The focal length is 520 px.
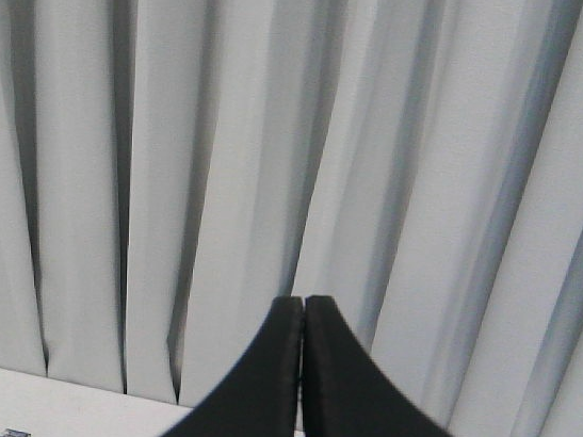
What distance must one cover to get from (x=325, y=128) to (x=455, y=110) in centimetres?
14.3

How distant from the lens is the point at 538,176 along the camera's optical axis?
54.3cm

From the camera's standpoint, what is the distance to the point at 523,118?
54.4cm

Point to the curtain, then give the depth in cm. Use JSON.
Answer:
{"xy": [286, 124], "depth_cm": 57.3}

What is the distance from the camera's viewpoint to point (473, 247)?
0.59m

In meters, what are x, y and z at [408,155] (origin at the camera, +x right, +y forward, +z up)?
(0.134, 0.589, 0.072)

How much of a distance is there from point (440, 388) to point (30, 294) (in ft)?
1.86

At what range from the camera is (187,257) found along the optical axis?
0.68 meters

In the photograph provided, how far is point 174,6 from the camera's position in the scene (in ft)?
1.78

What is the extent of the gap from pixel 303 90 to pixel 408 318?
0.30 metres

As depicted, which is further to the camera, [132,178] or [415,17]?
[132,178]

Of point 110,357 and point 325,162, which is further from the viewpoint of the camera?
point 110,357

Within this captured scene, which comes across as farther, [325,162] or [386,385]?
[325,162]

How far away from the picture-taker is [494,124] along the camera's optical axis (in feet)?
1.73

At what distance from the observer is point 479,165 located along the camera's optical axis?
547 millimetres

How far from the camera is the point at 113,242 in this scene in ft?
2.22

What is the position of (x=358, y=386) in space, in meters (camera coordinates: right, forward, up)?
(0.010, 0.078, -0.025)

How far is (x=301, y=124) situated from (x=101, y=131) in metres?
0.23
